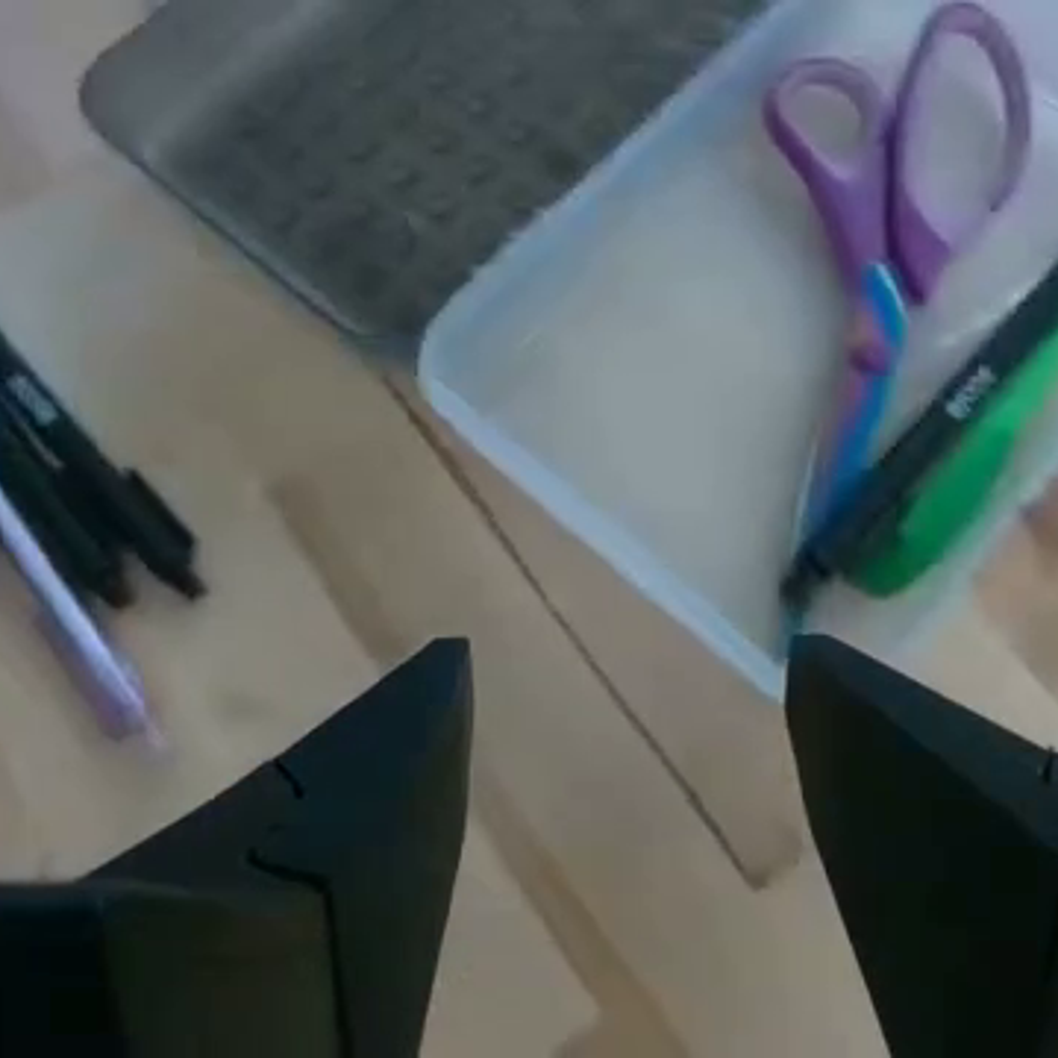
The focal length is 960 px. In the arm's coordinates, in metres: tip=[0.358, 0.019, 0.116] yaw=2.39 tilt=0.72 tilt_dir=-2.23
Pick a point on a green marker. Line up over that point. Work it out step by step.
Green marker: at (950, 501)
Going straight down, the gripper lands at: (656, 796)
Error right in the picture ≈ 0.075 m
Error up in the picture ≈ 0.069 m
Picture right, in the arm's axes = (cos(yaw), sin(yaw)) = (cos(2.39), sin(2.39)) = (-0.731, 0.683)
Picture up, in the arm's axes = (-sin(yaw), cos(yaw)) = (-0.683, -0.731)
Move = error right × picture right + error up × picture up = 0.075 × (-0.731, 0.683) + 0.069 × (-0.683, -0.731) = (-0.102, 0.001) m
Goal = tip + move = (0.358, 0.019) + (-0.102, 0.001) = (0.256, 0.020) m
Length of the move = √((-0.102)² + 0.001²) = 0.102 m
Lined up before moving (within 0.02 m)? 0.102 ≥ 0.02, so no
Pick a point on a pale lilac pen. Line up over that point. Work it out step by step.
Pale lilac pen: at (107, 677)
Going straight down, the gripper lands at: (656, 796)
Error right in the picture ≈ -0.137 m
Error up in the picture ≈ 0.029 m
Picture right, in the arm's axes = (cos(yaw), sin(yaw)) = (cos(2.39), sin(2.39)) = (-0.731, 0.683)
Picture up, in the arm's axes = (-sin(yaw), cos(yaw)) = (-0.683, -0.731)
Move = error right × picture right + error up × picture up = -0.137 × (-0.731, 0.683) + 0.029 × (-0.683, -0.731) = (0.080, -0.115) m
Goal = tip + move = (0.358, 0.019) + (0.080, -0.115) = (0.438, -0.096) m
Length of the move = √(0.080² + (-0.115)²) = 0.140 m
Lined up before moving (within 0.02 m)? 0.140 ≥ 0.02, so no
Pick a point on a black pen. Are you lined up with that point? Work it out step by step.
Black pen: at (113, 489)
Going straight down, the gripper lands at: (656, 796)
Error right in the picture ≈ -0.142 m
Error up in the picture ≈ 0.081 m
Picture right, in the arm's axes = (cos(yaw), sin(yaw)) = (cos(2.39), sin(2.39)) = (-0.731, 0.683)
Picture up, in the arm's axes = (-sin(yaw), cos(yaw)) = (-0.683, -0.731)
Move = error right × picture right + error up × picture up = -0.142 × (-0.731, 0.683) + 0.081 × (-0.683, -0.731) = (0.048, -0.156) m
Goal = tip + move = (0.358, 0.019) + (0.048, -0.156) = (0.406, -0.137) m
Length of the move = √(0.048² + (-0.156)²) = 0.163 m
Lined up (within 0.02 m)? 0.163 ≥ 0.02, so no
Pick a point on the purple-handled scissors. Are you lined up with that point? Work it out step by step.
Purple-handled scissors: at (891, 248)
Going straight down, the gripper lands at: (656, 796)
Error right in the picture ≈ 0.070 m
Error up in the picture ≈ 0.146 m
Picture right, in the arm's axes = (cos(yaw), sin(yaw)) = (cos(2.39), sin(2.39)) = (-0.731, 0.683)
Picture up, in the arm's axes = (-sin(yaw), cos(yaw)) = (-0.683, -0.731)
Move = error right × picture right + error up × picture up = 0.070 × (-0.731, 0.683) + 0.146 × (-0.683, -0.731) = (-0.151, -0.059) m
Goal = tip + move = (0.358, 0.019) + (-0.151, -0.059) = (0.207, -0.040) m
Length of the move = √((-0.151)² + (-0.059)²) = 0.162 m
Lined up (within 0.02 m)? 0.162 ≥ 0.02, so no
